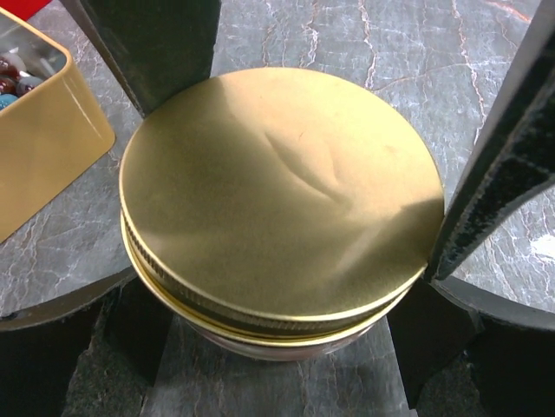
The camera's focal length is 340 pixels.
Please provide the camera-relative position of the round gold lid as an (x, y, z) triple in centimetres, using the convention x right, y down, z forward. (0.0, -0.4, 8.3)
